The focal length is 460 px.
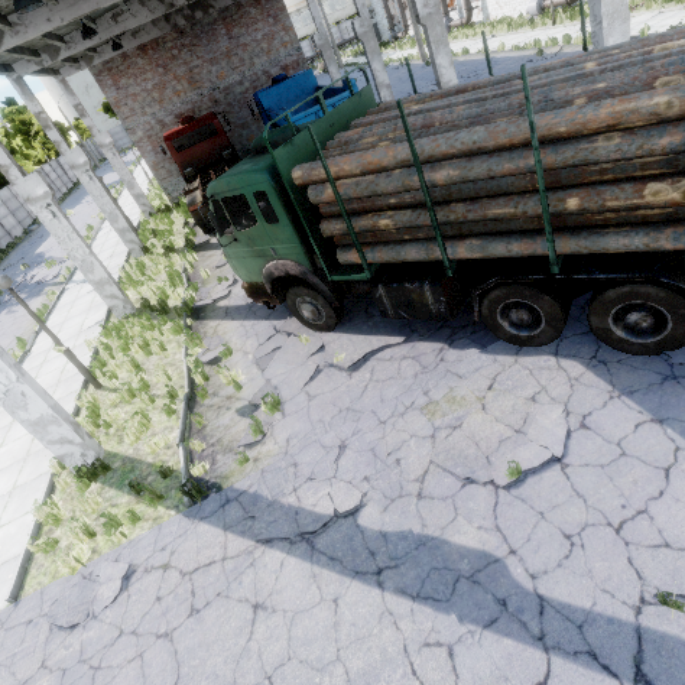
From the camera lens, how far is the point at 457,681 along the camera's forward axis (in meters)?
4.59

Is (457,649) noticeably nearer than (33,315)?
Yes

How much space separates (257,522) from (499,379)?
164 inches

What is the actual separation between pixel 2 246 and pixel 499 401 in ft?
137

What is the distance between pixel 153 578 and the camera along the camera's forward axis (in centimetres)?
685

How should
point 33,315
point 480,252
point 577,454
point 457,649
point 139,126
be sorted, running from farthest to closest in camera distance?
point 139,126 > point 33,315 > point 480,252 > point 577,454 > point 457,649

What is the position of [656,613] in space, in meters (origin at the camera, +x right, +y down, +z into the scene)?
(2.88, 2.46, 4.38)

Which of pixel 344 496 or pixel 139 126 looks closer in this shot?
pixel 344 496

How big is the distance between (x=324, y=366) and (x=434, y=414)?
108 inches

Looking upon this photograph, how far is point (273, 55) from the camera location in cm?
2444

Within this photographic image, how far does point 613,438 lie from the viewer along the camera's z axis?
18.9 ft

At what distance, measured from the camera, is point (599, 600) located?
462 centimetres

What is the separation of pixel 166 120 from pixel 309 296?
68.3 feet

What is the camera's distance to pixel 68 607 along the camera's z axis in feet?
22.8

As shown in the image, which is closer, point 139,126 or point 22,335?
point 22,335

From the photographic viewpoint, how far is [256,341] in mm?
10878

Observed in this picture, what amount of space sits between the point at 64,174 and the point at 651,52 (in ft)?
215

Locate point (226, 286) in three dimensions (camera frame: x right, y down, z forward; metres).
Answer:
(-3.52, -1.74, 14.00)

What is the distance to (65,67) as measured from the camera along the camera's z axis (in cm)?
2165

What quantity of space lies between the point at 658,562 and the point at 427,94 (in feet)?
24.0

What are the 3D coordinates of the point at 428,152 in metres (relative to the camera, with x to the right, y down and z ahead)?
(1.10, -2.44, 5.73)

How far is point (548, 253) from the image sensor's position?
5908 millimetres

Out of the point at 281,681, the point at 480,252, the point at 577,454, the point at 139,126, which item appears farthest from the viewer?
the point at 139,126
